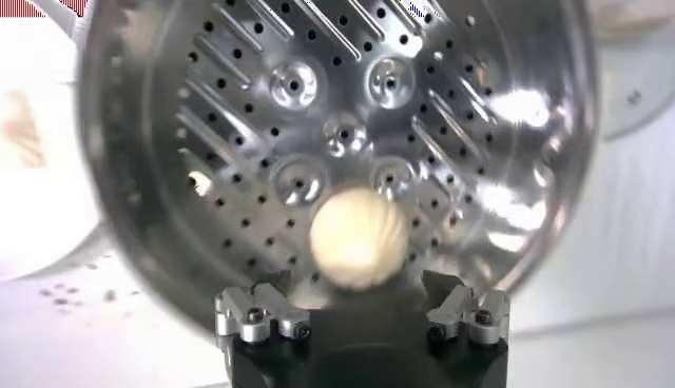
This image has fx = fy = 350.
depth to the spot at pixel <397, 372>: 4.8 inches
depth reading for the spot at pixel <536, 226>: 9.2 inches
the spot at pixel <459, 22> z distance from camera: 9.9 inches
the spot at pixel <469, 232> depth from viewpoint: 11.1 inches
